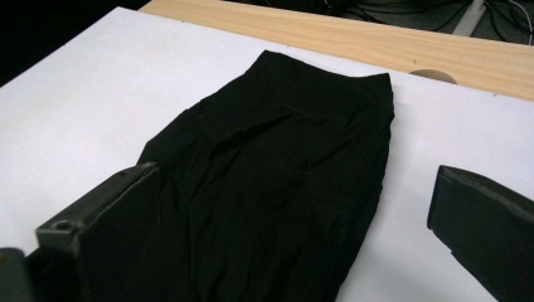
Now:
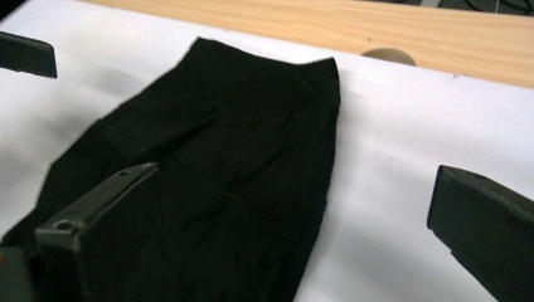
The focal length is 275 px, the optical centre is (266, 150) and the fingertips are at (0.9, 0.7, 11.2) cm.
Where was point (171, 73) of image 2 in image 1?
[243, 77]
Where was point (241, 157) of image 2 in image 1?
[311, 146]
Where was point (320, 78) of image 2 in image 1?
[377, 89]
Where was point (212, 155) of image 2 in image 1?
[285, 143]
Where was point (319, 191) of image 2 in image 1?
[377, 177]
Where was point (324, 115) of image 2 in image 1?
[383, 117]
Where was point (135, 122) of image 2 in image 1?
[218, 113]
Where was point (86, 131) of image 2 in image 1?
[176, 118]
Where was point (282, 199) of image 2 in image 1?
[349, 179]
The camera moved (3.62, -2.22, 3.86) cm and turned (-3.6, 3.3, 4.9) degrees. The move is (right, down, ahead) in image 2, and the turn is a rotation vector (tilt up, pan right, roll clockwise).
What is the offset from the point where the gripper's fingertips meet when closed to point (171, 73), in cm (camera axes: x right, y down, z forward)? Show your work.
Same point in image 1: (243, 77)
Lens distortion: small
Corrected for the turn = (243, 77) rotated by (3.6, -3.3, -4.9) degrees = (219, 61)
Disparity in x = 219 - 171 = 48 px
Pixels from centre = 219 - 266 = -47 px
Depth = (focal length * move right - pixels from centre * move ahead) / disparity = (275 * 3.62 - (-47) * 3.86) / 48 = (995.5 - (-181.42)) / 48 = 1176.92 / 48 = 24.5 cm
Right of the camera = (x - centre x) * depth / focal length = (171 - 266) * 24.5 / 275 = -8.5 cm
Down from the camera = (y - centre y) * depth / focal length = (73 - 150) * 24.5 / 275 = -6.9 cm
From the fingertips = (right, down, depth) - fingertips = (-8.5, -6.9, 24.5) - (0.9, 0.7, 11.2) = (-9.4, -7.6, 13.3) cm
Between the fingers? no
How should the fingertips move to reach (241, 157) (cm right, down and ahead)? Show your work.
Same point in image 1: (311, 146)
Lens distortion: small
Corrected for the turn = (311, 146) rotated by (3.6, -3.3, -4.9) degrees = (294, 126)
Disparity in x = 294 - 241 = 53 px
Pixels from centre = 294 - 266 = 28 px
Depth = (focal length * move right - pixels from centre * move ahead) / disparity = (275 * 3.62 - 28 * 3.86) / 53 = (995.5 - 108.08) / 53 = 887.42 / 53 = 16.7 cm
Right of the camera = (x - centre x) * depth / focal length = (241 - 266) * 16.7 / 275 = -1.5 cm
Down from the camera = (y - centre y) * depth / focal length = (157 - 150) * 16.7 / 275 = 0.4 cm
From the fingertips = (right, down, depth) - fingertips = (-1.5, 0.4, 16.7) - (0.9, 0.7, 11.2) = (-2.4, -0.3, 5.5) cm
Between the fingers? no
